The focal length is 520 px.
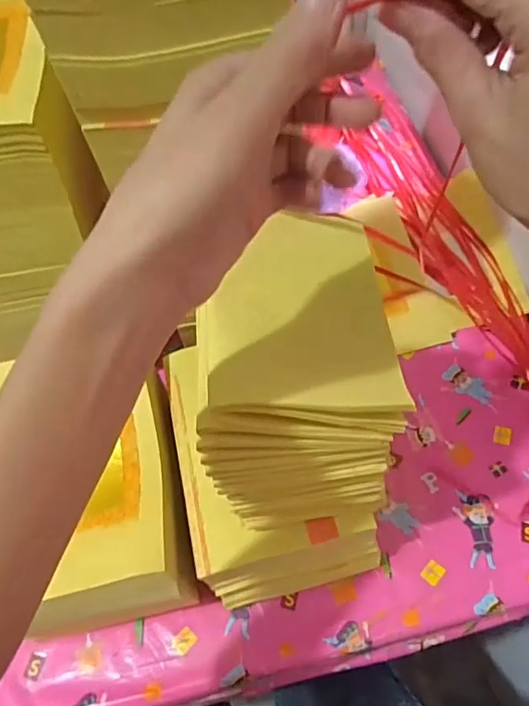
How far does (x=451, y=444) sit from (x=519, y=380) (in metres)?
0.113

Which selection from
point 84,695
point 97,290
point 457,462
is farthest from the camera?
point 457,462

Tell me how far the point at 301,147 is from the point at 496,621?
1.606 feet

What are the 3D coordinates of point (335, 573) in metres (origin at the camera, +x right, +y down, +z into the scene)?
(0.067, 0.207, 0.466)

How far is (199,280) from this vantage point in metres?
0.205

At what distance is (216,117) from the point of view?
0.176 metres

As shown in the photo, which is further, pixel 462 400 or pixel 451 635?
pixel 462 400

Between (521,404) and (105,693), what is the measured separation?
20.13 inches

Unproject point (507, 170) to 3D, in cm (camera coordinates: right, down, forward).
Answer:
(9.9, -7.4, 21.3)

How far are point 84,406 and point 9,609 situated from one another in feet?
0.338

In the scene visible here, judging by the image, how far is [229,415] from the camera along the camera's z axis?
10.79 inches

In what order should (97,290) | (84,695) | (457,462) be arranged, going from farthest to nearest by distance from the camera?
(457,462), (84,695), (97,290)

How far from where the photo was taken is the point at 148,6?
0.361 meters

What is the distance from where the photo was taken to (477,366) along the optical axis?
594mm

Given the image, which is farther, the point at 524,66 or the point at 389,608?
the point at 389,608

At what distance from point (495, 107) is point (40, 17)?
0.938 feet

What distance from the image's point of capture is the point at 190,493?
44.7cm

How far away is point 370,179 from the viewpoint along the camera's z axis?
0.762 m

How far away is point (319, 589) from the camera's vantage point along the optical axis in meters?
0.488

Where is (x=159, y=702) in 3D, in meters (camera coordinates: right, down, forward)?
(-0.095, 0.315, 0.447)

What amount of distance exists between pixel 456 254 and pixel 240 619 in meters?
0.513

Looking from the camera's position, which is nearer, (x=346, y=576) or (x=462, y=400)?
(x=346, y=576)

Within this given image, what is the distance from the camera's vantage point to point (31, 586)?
0.233 m
